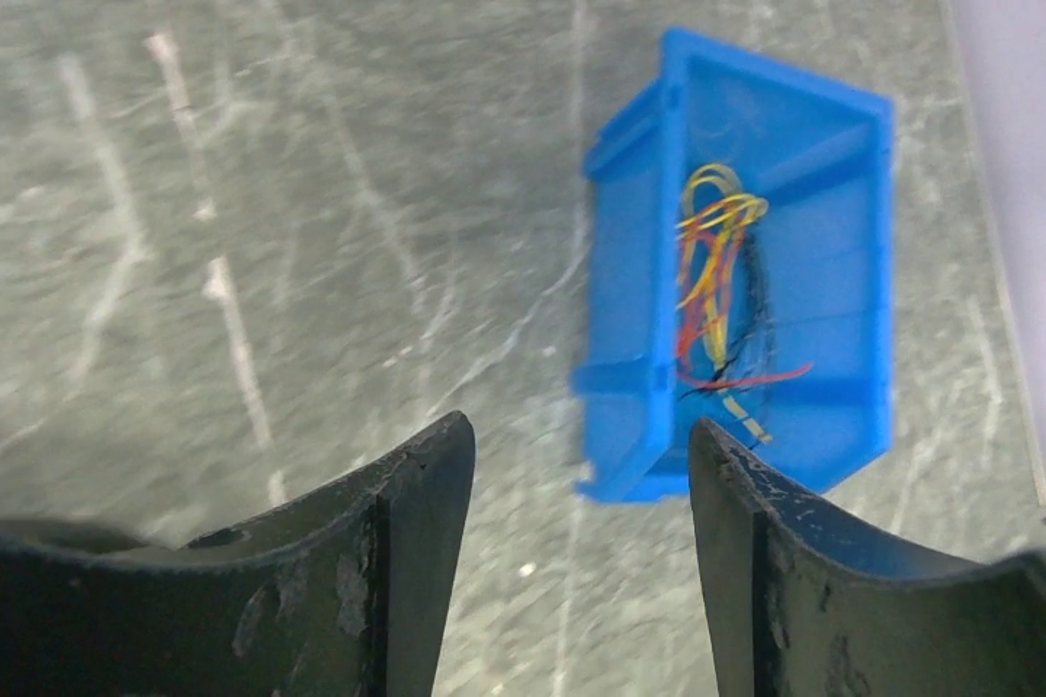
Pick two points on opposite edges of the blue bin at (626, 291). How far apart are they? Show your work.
True size: about 17.4 cm
Opposite edges: (591, 265), (893, 267)
Size in pixels = sqrt((893 - 591)^2 + (267 - 265)^2) = 302 px
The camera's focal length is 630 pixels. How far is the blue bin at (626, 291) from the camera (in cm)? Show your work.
Depth = focal length * true size / size in pixels = 630 * 17.4 / 302 = 36.3 cm
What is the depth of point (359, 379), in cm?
34.0
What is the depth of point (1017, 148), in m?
0.583
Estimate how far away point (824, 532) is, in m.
0.081
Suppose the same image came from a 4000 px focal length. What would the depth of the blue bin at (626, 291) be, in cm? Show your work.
Depth = focal length * true size / size in pixels = 4000 * 17.4 / 302 = 230.5 cm
